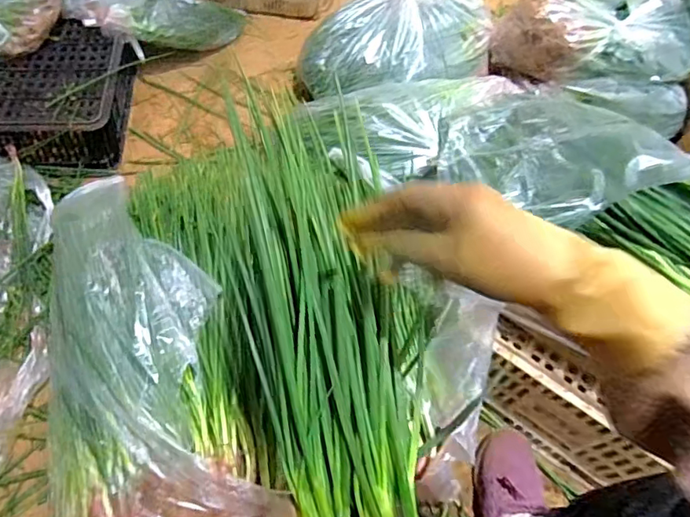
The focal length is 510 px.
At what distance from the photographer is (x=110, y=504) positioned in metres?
0.581

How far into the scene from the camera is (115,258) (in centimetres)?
63.8

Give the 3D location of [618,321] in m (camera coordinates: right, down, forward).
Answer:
(0.133, 0.029, 0.286)

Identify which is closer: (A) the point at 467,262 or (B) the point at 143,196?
(A) the point at 467,262

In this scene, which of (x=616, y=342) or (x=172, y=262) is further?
(x=172, y=262)

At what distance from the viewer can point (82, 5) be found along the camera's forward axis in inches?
40.81

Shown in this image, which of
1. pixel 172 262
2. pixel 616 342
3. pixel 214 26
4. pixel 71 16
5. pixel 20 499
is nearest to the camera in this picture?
pixel 616 342

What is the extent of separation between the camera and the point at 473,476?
85.8 centimetres

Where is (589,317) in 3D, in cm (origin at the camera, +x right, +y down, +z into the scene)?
(12.3, 2.9, 29.4)

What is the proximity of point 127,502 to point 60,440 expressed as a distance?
12.7cm

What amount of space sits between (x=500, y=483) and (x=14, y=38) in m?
1.220

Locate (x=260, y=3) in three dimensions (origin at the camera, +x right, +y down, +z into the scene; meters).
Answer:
(-0.246, -0.736, 1.380)

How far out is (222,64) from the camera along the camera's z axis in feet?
4.158

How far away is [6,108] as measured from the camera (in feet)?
3.043

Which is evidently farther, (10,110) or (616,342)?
(10,110)

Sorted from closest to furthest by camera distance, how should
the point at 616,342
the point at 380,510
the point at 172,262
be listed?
the point at 616,342 < the point at 380,510 < the point at 172,262

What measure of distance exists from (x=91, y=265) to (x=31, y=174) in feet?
1.437

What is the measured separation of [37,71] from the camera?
0.977m

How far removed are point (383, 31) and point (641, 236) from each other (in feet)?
2.281

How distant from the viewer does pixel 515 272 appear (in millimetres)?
304

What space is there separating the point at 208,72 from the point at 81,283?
2.652 feet

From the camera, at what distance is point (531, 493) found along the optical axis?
32.66 inches

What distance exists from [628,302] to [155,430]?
1.536 ft
